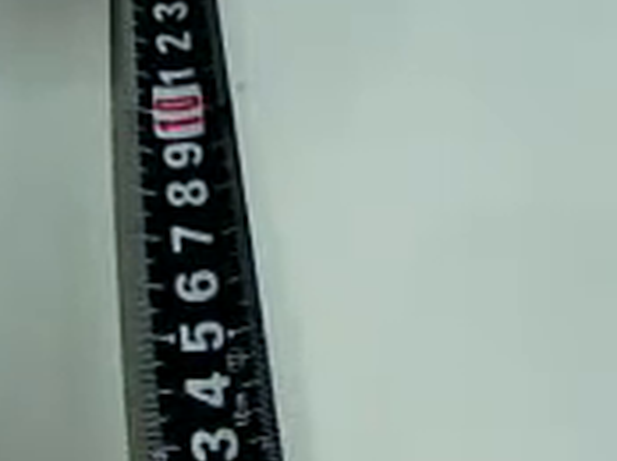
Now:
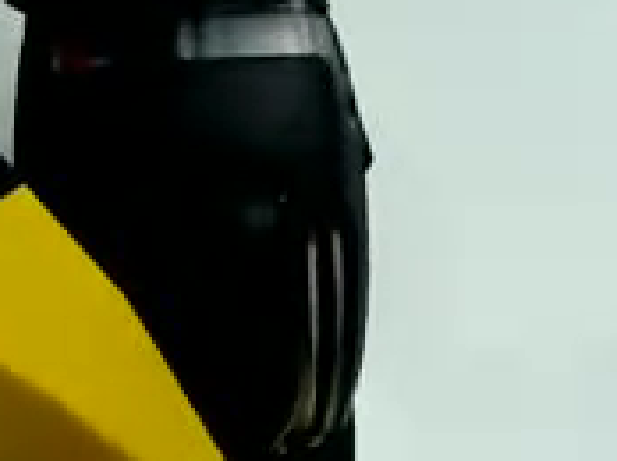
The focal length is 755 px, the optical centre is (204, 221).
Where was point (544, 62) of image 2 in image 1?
out of view
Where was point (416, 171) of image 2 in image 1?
out of view
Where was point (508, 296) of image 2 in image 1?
out of view
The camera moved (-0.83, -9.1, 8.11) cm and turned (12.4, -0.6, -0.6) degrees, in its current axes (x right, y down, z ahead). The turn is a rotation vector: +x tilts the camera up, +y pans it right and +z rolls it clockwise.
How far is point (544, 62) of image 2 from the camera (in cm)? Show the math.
In image 1: out of view, so can't triangulate
Estimated depth ≈ 21.4 cm
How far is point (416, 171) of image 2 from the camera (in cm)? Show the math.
In image 1: out of view, so can't triangulate
Estimated depth ≈ 18.4 cm
